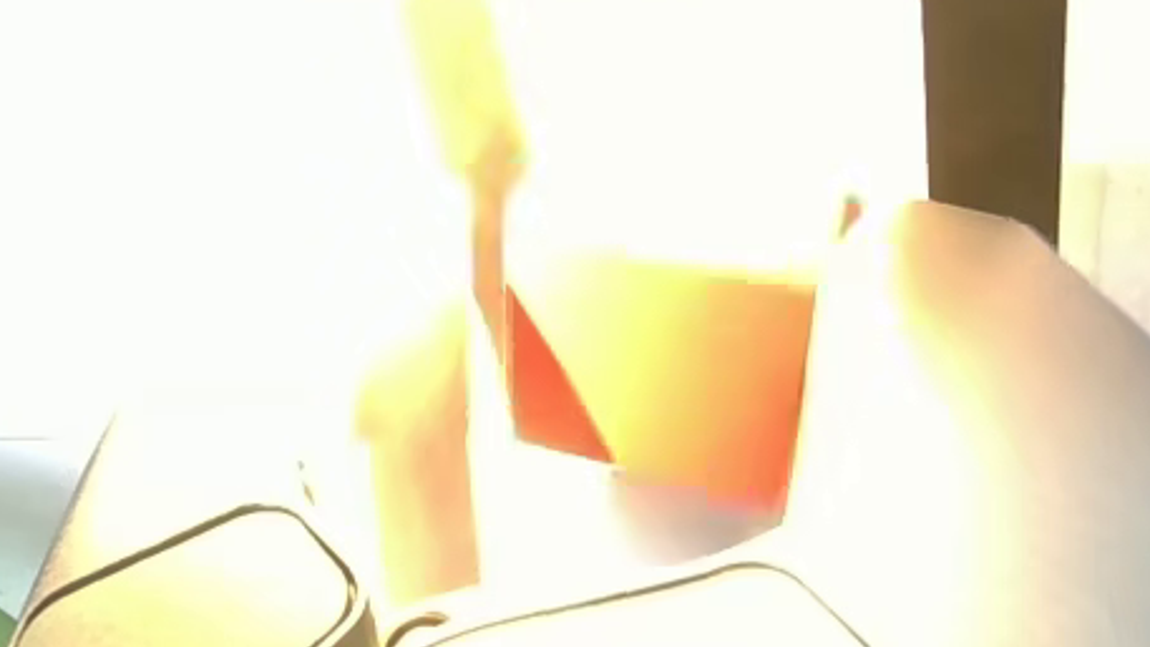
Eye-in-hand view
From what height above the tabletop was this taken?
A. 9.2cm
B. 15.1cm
B. 15.1cm

